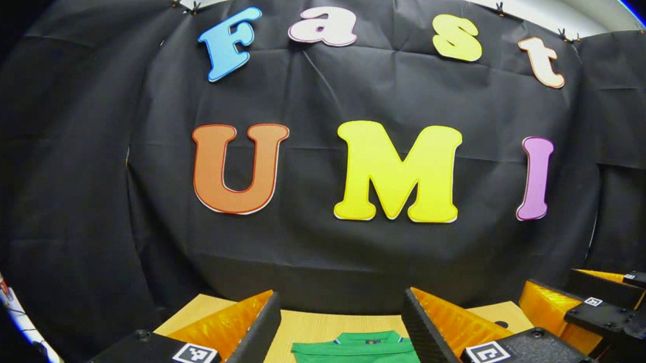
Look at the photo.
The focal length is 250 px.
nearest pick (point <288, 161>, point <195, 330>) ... Point <195, 330>
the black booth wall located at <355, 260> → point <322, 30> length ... 793 millimetres
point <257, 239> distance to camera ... 636 millimetres
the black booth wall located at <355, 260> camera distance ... 598 millimetres
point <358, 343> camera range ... 474 millimetres
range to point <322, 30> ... 659 millimetres
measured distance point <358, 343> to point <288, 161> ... 557 millimetres
